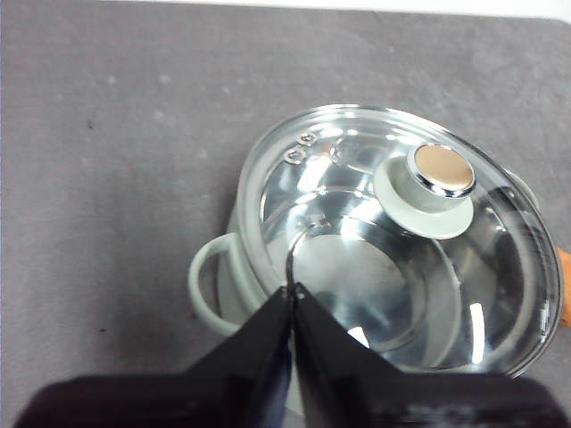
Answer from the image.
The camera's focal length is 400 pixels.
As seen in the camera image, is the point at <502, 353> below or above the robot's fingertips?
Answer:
below
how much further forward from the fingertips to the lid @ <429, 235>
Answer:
120 mm
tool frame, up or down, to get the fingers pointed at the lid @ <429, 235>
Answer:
down
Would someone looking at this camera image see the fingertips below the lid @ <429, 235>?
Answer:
yes
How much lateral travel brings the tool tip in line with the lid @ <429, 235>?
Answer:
86 mm right
